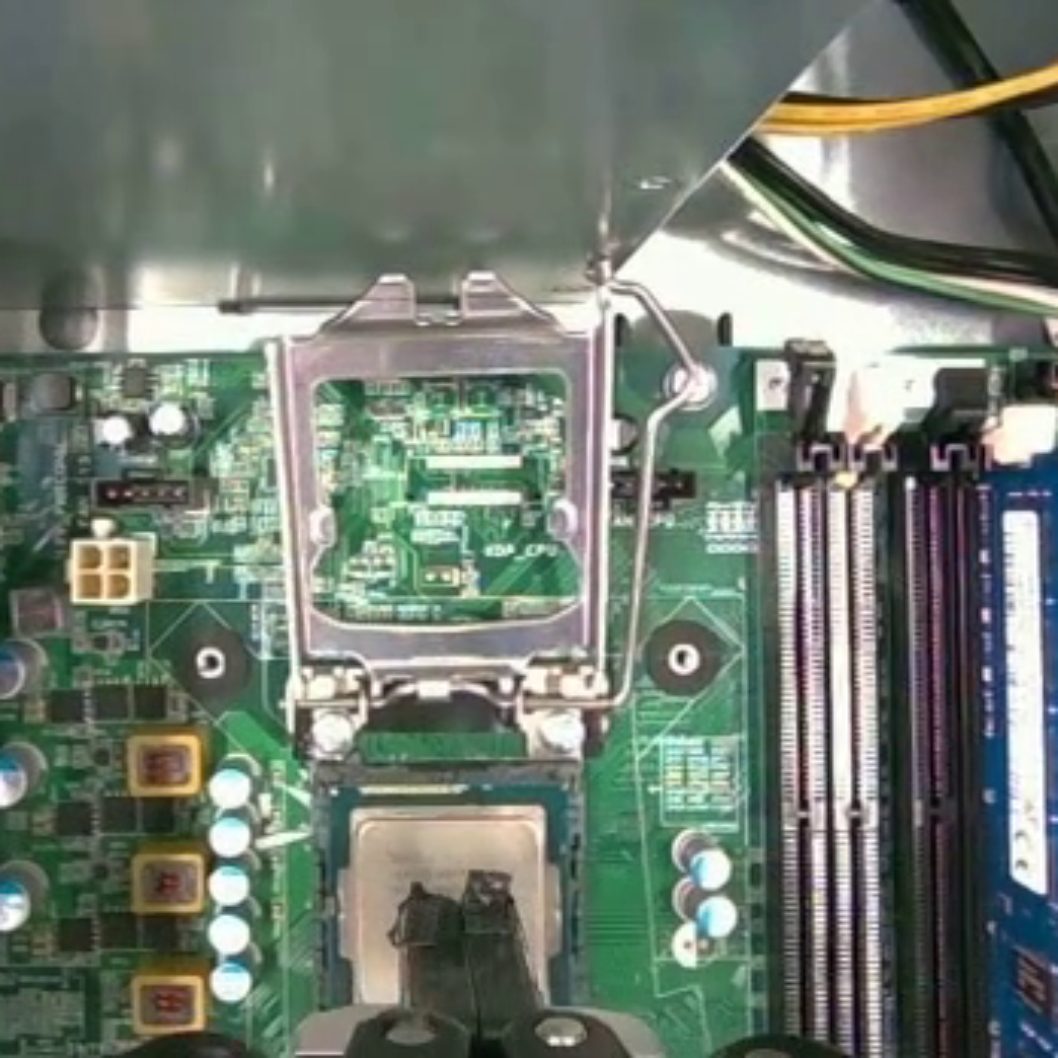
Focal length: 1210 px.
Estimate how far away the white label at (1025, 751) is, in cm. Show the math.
True size ≈ 5.3 cm
Edges: (1020, 512), (1029, 888)
Size in the image = √((1029 - 1020)² + (888 - 512)²) = 376 px
Distance = focal length × true size / size in the image = 1210 × 5.3 / 376 = 17.1 cm
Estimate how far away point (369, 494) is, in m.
0.19
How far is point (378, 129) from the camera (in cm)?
10.7
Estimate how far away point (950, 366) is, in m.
0.18
